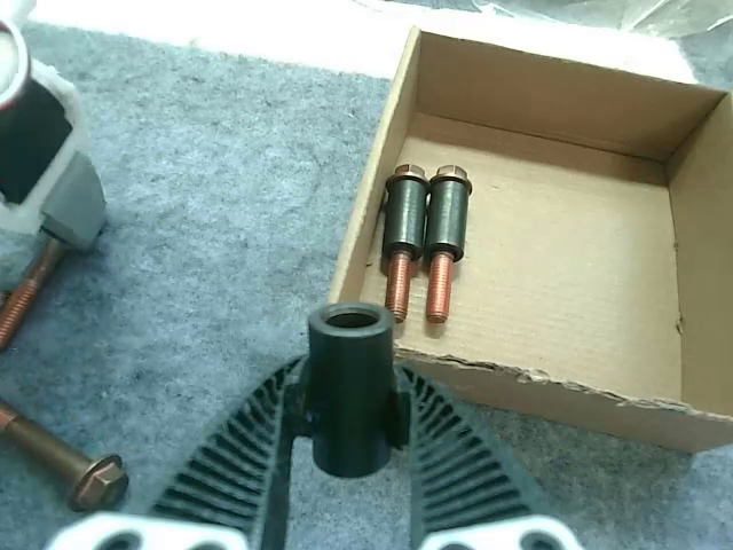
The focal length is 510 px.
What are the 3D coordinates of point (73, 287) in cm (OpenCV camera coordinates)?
(-12.9, 0.5, 21.8)

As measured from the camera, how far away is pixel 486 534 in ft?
0.244

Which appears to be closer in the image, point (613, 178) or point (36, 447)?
point (36, 447)

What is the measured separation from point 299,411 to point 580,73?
0.688 feet

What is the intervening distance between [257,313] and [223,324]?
0.014 metres

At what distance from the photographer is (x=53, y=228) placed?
0.186m

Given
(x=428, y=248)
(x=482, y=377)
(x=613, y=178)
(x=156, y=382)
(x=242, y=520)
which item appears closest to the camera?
(x=242, y=520)

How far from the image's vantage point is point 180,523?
78 millimetres

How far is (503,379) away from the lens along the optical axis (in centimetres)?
16.8

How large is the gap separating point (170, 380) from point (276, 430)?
0.123 meters

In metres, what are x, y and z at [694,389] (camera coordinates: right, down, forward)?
(0.125, 0.045, 0.206)

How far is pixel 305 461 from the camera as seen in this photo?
0.630ft

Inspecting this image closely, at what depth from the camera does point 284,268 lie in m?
0.230

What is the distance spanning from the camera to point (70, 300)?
0.215 m

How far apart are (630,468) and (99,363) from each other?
0.210 metres

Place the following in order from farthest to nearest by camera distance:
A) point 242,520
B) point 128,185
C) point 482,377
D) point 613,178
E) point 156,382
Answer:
1. point 613,178
2. point 128,185
3. point 156,382
4. point 482,377
5. point 242,520

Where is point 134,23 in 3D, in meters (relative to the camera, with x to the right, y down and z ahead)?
(-0.143, -0.147, 0.301)

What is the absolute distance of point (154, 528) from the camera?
72mm

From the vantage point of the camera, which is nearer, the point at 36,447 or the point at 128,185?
the point at 36,447

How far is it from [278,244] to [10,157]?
108 mm

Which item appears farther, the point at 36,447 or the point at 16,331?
the point at 16,331

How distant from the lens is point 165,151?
10.08 inches
